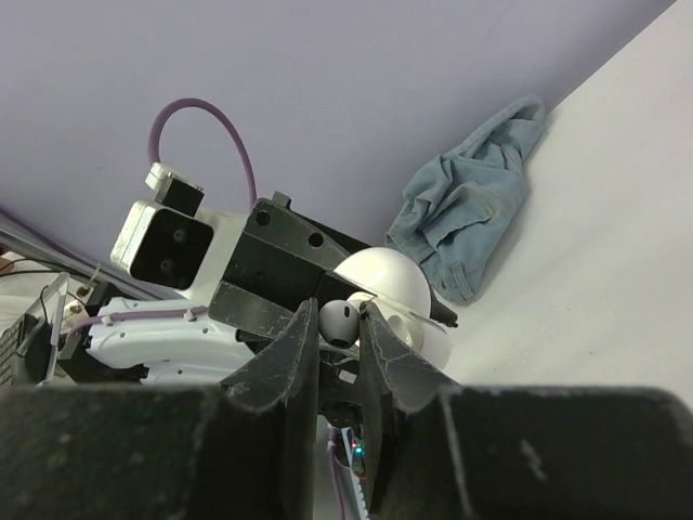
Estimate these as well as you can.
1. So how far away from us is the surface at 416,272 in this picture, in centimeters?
The camera sees the surface at 416,272 at a depth of 15.0 cm.
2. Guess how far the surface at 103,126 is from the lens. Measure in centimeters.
In this image, the depth of the surface at 103,126 is roughly 57.4 cm.
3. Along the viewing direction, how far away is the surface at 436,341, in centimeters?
The surface at 436,341 sits 14.9 cm from the camera.
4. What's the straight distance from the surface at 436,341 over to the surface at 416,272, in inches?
The Euclidean distance from the surface at 436,341 to the surface at 416,272 measures 1.0 in.
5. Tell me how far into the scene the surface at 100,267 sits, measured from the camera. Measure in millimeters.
The surface at 100,267 appears at a camera distance of 686 mm.
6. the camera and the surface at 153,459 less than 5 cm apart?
yes
